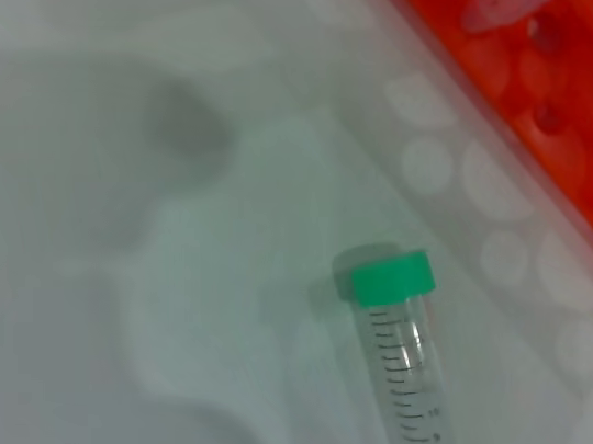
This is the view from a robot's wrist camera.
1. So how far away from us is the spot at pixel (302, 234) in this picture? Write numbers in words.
Eighteen centimetres
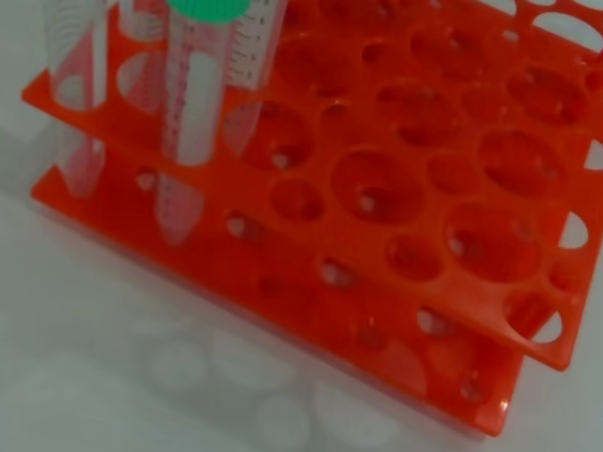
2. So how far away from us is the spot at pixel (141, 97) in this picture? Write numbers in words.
Twenty-five centimetres
